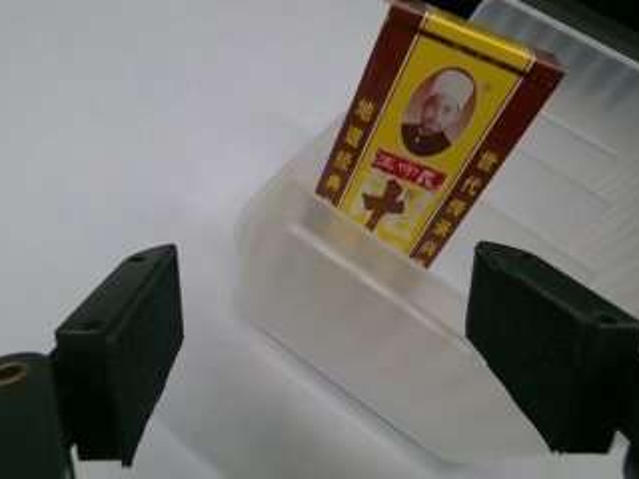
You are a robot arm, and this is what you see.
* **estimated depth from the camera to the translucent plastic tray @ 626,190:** 248 mm.
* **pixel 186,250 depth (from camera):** 213 mm.
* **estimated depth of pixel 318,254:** 137 mm.
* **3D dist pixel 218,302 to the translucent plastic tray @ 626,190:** 227 mm.
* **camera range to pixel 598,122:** 279 mm.
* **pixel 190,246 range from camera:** 216 mm.
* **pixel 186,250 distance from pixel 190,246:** 3 mm.
